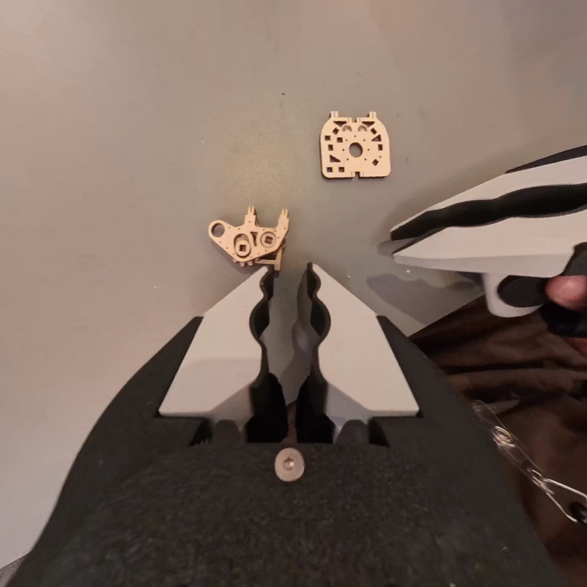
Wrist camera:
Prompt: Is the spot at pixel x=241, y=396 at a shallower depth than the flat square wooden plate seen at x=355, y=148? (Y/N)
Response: Y

